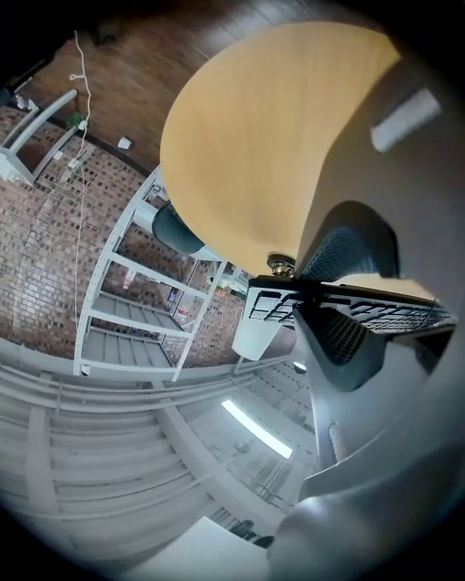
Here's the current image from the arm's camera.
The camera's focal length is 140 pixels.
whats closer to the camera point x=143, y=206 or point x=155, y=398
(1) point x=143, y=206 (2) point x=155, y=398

1

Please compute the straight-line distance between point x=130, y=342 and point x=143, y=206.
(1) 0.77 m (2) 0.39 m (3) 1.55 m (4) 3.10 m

3

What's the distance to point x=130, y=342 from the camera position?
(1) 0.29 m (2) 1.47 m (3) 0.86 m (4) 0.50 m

2

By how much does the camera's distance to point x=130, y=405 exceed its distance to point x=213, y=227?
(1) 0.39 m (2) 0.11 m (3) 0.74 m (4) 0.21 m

3

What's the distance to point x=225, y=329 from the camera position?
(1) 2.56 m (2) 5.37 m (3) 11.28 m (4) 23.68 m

1

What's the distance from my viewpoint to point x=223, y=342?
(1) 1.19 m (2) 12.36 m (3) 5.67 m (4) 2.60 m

4

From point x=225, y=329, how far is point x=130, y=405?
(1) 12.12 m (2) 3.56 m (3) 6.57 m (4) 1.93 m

4

